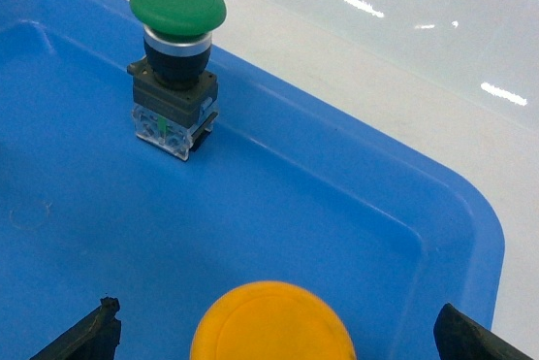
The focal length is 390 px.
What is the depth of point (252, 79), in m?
0.211
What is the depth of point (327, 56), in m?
0.300
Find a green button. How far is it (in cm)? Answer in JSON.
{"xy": [175, 13], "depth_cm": 15.1}
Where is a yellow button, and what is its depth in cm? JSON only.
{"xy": [272, 358], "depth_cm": 8.5}
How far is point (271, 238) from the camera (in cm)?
19.6
